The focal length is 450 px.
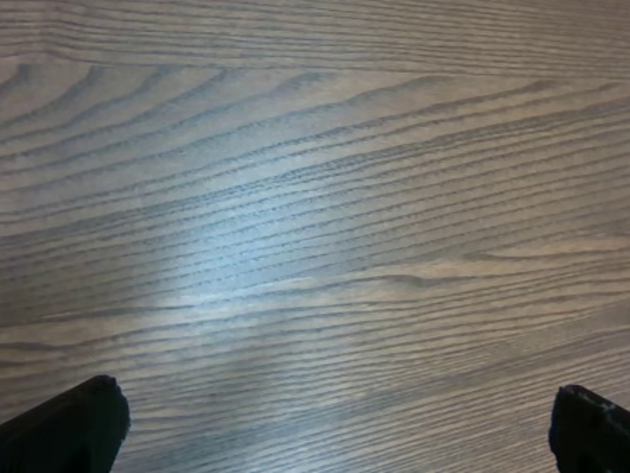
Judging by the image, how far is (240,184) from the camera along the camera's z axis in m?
0.248

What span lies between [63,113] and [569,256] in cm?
33.0

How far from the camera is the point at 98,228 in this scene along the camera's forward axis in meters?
0.224

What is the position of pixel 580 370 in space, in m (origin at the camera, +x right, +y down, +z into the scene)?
(0.191, 0.096, 0.314)

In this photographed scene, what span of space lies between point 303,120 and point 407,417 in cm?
18.6

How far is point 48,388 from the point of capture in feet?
0.691

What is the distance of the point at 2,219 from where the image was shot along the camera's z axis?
0.211 metres

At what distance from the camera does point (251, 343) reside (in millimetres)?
242

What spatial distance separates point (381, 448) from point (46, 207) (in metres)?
0.218

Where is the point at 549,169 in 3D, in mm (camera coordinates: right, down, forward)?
(171, -49, 321)

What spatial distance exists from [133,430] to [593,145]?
0.363 metres

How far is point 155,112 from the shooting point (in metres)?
0.237

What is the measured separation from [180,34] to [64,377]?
181 millimetres

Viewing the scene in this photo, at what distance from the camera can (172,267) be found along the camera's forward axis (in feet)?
0.763

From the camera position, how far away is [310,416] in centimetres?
24.8

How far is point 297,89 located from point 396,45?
0.077 meters

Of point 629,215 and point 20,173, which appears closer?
point 20,173

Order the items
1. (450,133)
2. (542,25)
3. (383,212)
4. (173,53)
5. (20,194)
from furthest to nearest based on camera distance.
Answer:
1. (542,25)
2. (450,133)
3. (383,212)
4. (173,53)
5. (20,194)

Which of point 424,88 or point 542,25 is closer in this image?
point 424,88

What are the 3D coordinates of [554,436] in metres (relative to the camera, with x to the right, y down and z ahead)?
(0.051, 0.042, 0.093)

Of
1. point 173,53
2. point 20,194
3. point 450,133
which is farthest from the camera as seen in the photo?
point 450,133

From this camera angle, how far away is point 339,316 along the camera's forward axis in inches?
10.19

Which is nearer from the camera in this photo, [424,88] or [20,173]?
[20,173]
